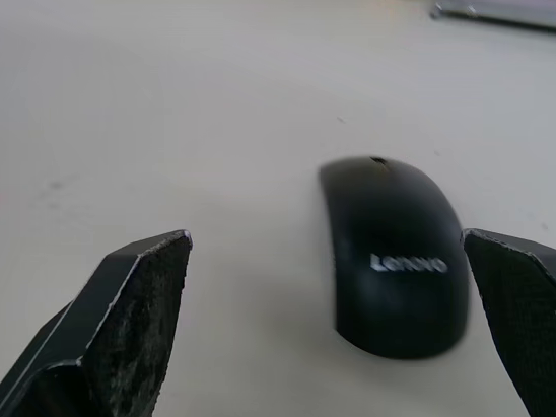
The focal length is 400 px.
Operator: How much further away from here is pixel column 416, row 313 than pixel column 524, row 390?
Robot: 7.2cm
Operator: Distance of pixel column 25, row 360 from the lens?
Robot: 5.6cm
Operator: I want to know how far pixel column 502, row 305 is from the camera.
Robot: 8.2cm
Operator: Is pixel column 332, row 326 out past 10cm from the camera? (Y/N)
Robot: Y
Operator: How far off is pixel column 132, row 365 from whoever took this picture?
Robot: 6.7cm
